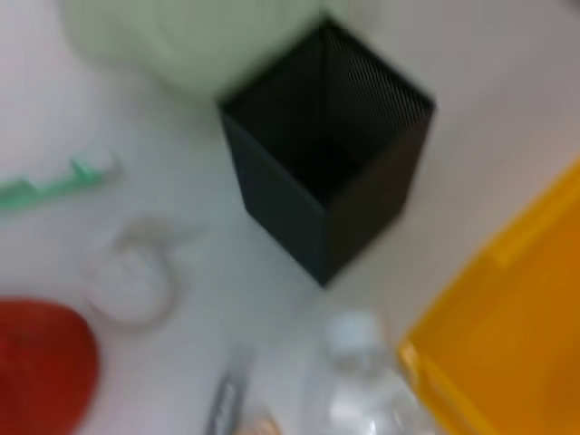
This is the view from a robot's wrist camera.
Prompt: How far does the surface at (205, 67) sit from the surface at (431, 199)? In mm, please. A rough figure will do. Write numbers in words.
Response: one hundred seventy-six millimetres

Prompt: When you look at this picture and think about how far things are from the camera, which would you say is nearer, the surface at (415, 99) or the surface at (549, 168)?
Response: the surface at (415, 99)

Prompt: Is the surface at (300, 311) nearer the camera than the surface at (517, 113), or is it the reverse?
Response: the surface at (300, 311)

